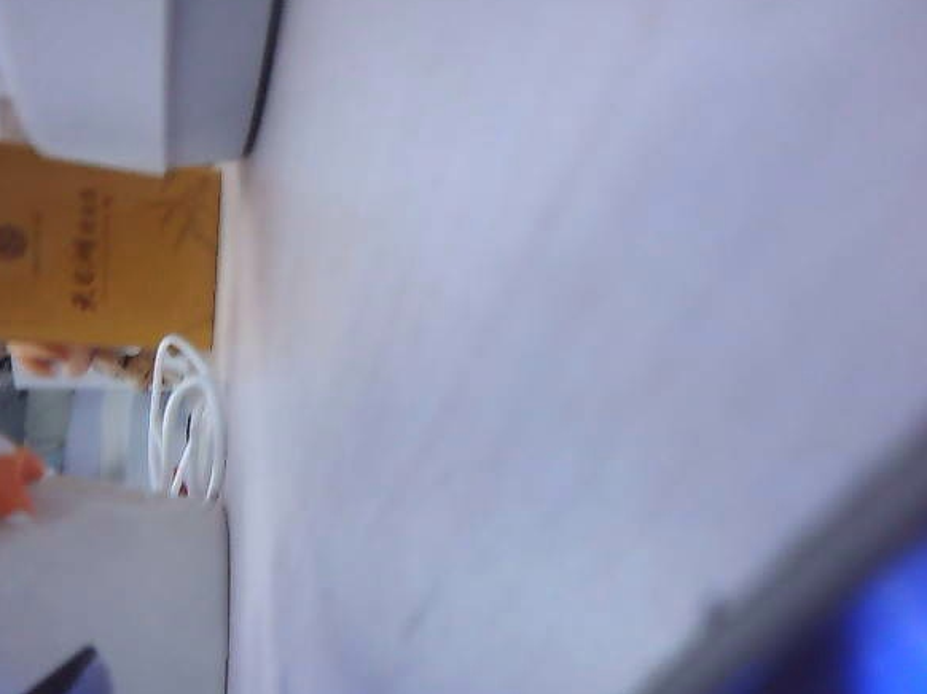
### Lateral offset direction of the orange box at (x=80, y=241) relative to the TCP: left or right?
left

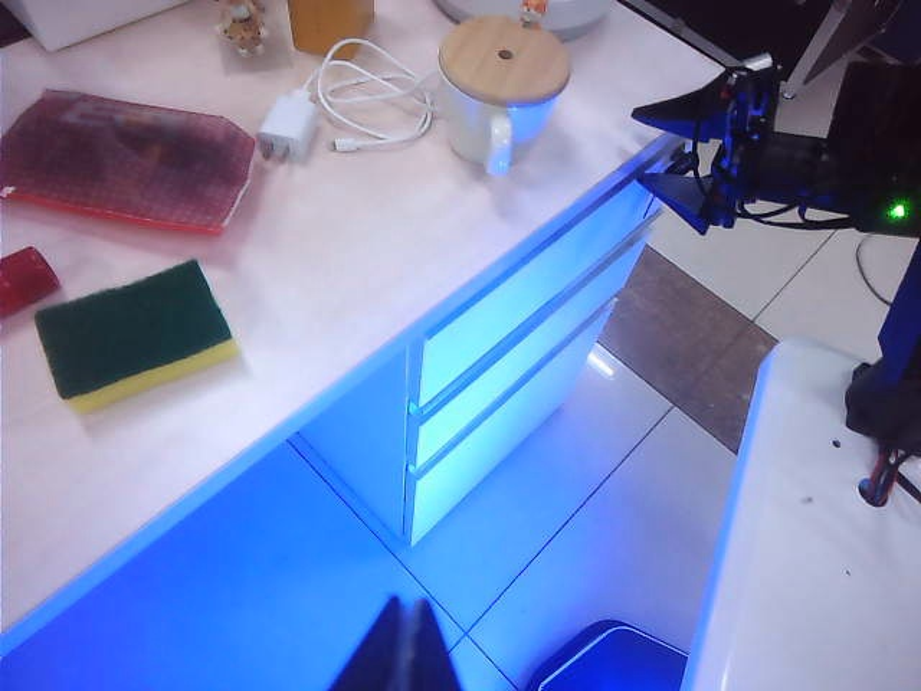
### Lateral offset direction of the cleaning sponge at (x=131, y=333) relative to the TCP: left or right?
left

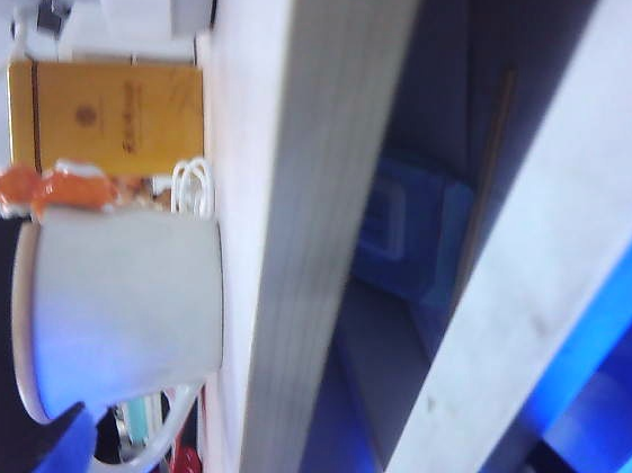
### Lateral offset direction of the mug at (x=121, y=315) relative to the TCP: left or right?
left

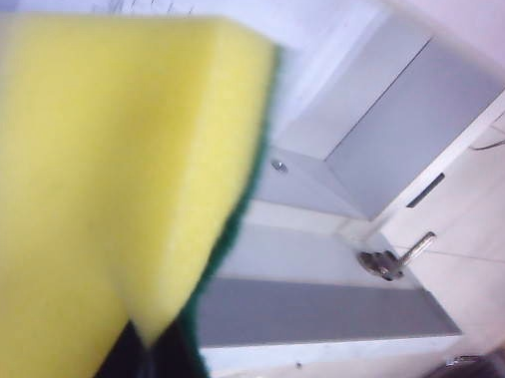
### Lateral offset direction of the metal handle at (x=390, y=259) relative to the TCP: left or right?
right

